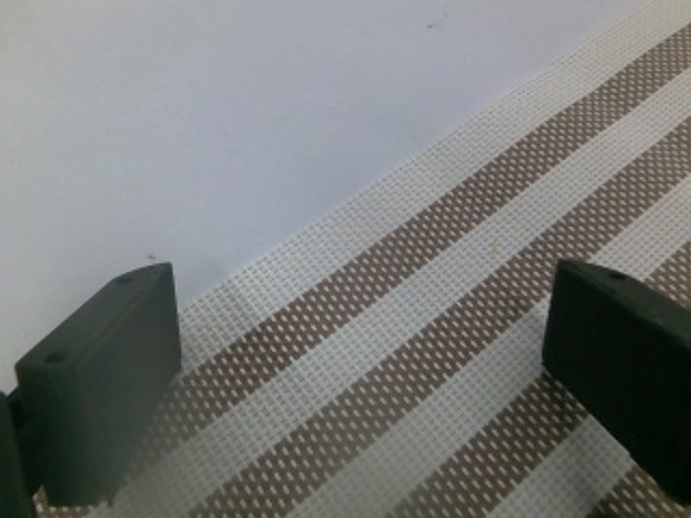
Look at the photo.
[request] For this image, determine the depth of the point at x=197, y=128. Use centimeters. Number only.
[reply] 13.1
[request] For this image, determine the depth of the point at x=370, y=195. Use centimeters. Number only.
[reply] 12.3
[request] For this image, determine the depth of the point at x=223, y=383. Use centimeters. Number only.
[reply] 10.0
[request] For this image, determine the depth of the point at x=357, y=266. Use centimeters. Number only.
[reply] 11.4
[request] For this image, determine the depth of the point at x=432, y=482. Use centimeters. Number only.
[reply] 9.4
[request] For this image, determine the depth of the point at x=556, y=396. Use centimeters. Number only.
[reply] 9.8
